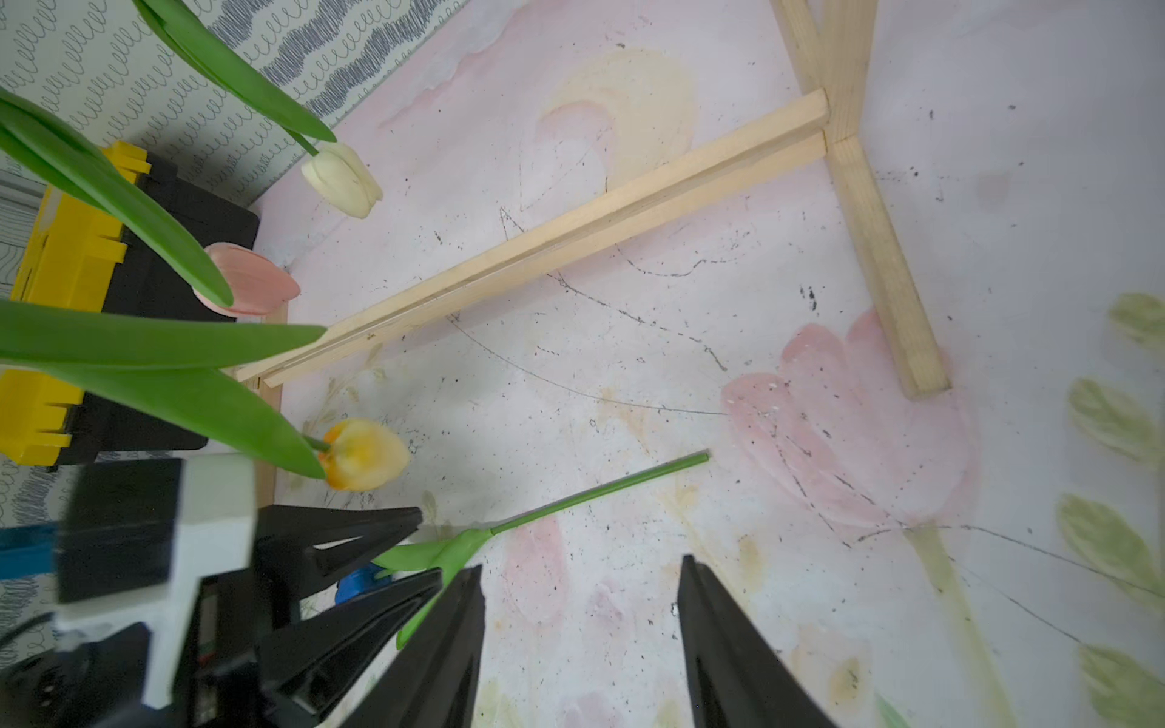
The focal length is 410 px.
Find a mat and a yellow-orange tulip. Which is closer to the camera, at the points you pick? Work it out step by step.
Mat: pixel (820, 252), depth ≈ 22.6 cm
Yellow-orange tulip: pixel (363, 454), depth ≈ 20.2 cm
Compare the depths: 20.2 < 22.6
Closer to the camera: yellow-orange tulip
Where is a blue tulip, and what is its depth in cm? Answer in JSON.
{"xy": [599, 492], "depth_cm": 26.3}
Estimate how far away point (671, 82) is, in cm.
29.6
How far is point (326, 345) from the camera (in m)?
0.393
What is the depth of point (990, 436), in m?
0.178
